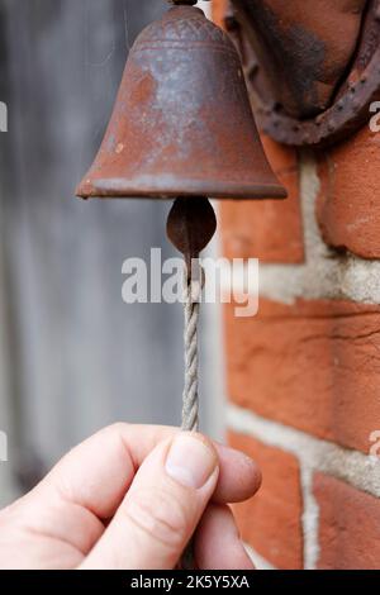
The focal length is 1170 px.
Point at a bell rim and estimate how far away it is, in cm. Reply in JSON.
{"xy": [183, 189], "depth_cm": 46.8}
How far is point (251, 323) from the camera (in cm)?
65.9
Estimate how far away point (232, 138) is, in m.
0.494
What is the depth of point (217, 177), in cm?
47.6
